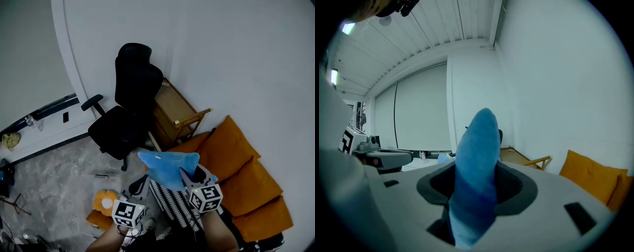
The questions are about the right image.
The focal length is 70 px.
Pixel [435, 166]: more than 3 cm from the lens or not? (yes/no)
Yes.

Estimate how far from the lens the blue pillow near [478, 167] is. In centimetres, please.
8.3 cm.

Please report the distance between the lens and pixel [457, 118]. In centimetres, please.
115.3 cm.

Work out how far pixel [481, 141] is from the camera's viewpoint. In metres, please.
0.095 m.

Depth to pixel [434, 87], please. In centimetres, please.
131.5 cm.

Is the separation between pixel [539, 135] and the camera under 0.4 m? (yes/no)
No.

